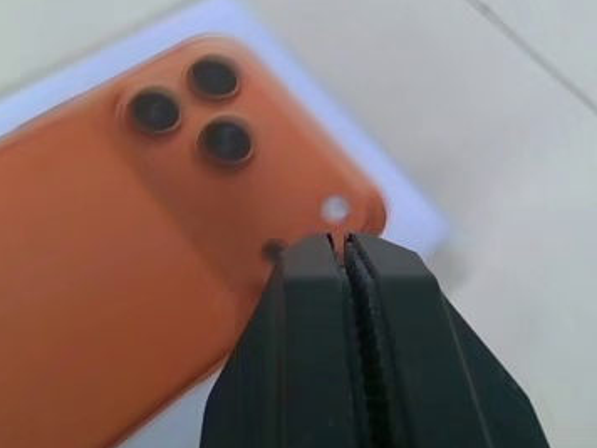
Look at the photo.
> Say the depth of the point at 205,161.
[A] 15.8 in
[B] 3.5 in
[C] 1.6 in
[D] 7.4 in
[D]
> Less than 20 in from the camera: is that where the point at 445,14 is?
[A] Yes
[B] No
[A]
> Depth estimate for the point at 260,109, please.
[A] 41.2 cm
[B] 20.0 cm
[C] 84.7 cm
[B]
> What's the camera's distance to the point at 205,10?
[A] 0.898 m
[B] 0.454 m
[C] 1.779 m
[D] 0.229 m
[D]
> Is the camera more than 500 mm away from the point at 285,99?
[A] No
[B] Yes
[A]
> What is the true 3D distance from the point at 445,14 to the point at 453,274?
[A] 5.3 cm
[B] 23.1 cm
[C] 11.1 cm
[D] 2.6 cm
[C]
